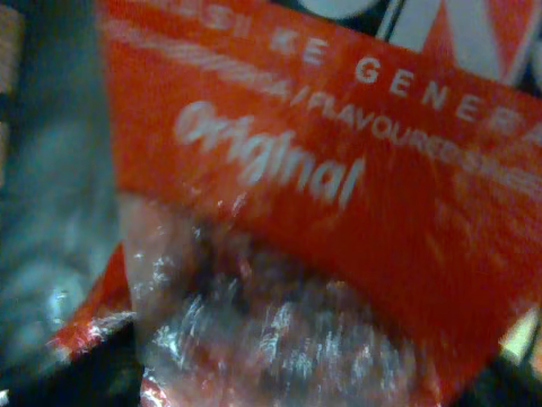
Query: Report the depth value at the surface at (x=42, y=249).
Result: 15.7 centimeters
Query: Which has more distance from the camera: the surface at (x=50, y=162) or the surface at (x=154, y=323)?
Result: the surface at (x=50, y=162)
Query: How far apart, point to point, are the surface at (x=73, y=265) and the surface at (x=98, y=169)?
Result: 4.7 centimeters
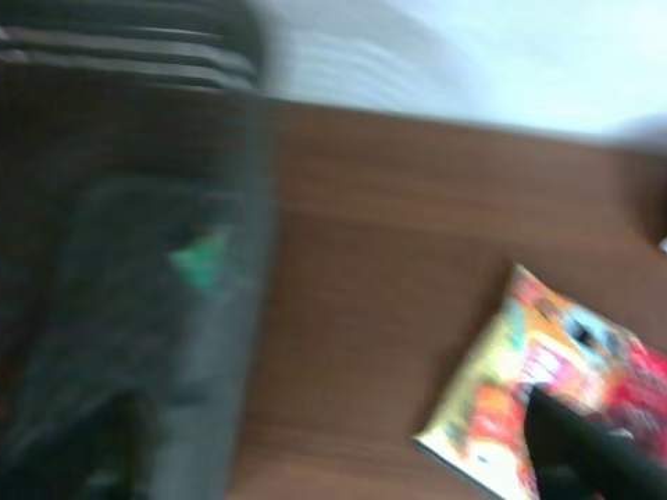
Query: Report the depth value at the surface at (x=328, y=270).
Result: 52.9 centimeters
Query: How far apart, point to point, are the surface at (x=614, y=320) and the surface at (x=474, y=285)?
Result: 15.9 centimeters
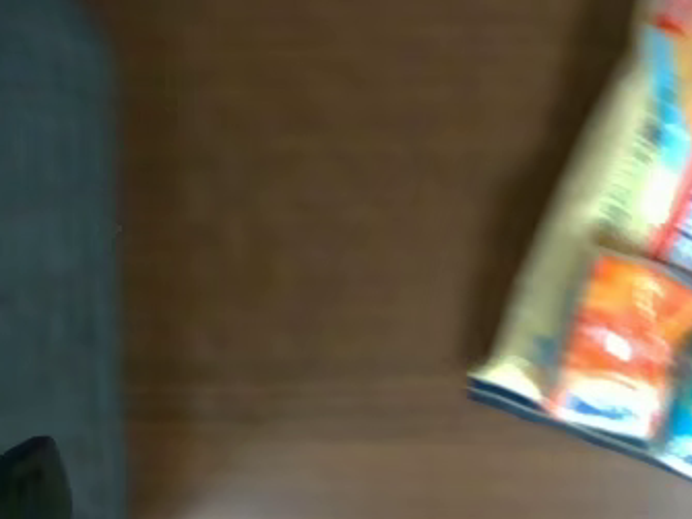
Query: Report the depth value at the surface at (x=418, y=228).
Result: 33.0 centimeters
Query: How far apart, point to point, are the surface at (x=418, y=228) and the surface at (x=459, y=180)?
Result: 3.1 centimeters
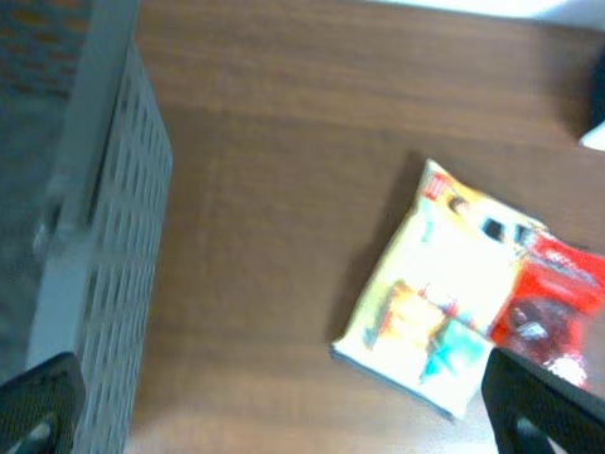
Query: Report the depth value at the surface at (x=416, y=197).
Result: 45.3 centimeters
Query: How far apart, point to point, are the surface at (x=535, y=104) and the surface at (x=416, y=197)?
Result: 17.9 centimeters
